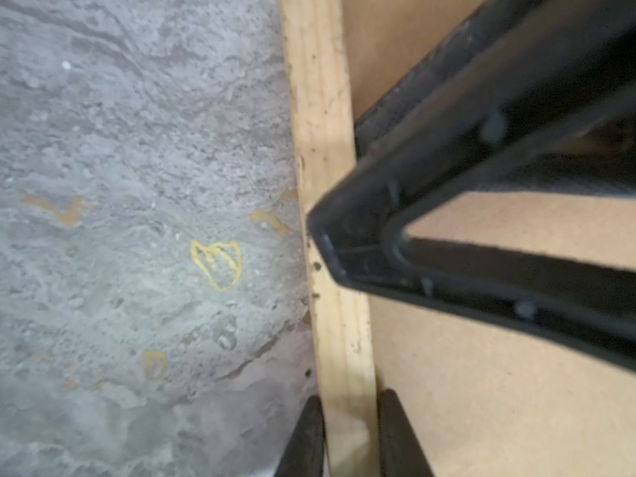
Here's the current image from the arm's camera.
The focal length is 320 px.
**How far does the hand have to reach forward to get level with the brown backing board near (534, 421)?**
1.3 centimeters

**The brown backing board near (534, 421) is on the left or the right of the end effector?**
right

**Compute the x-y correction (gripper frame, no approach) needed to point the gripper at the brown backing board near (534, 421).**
right: 6.9 centimeters, then down: 2.5 centimeters

